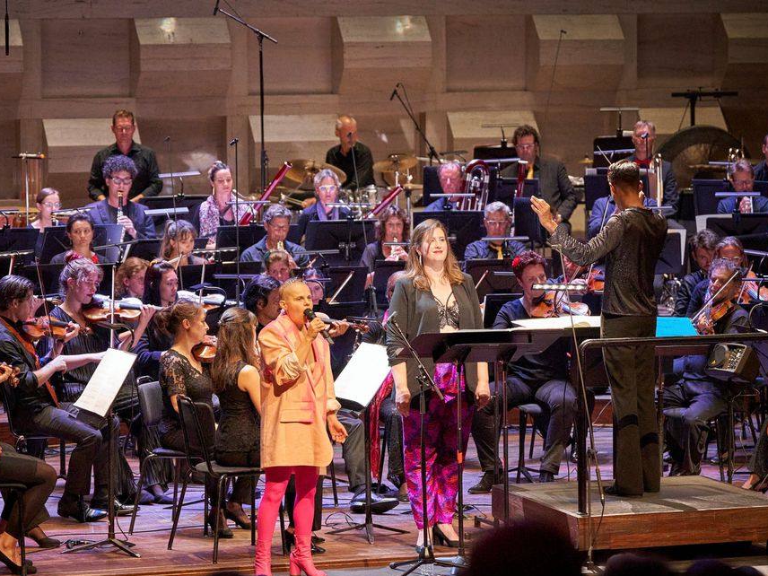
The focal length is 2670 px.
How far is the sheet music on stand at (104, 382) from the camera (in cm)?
1330.5
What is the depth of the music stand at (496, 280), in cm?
1795.3
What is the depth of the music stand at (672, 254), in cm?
2007.8
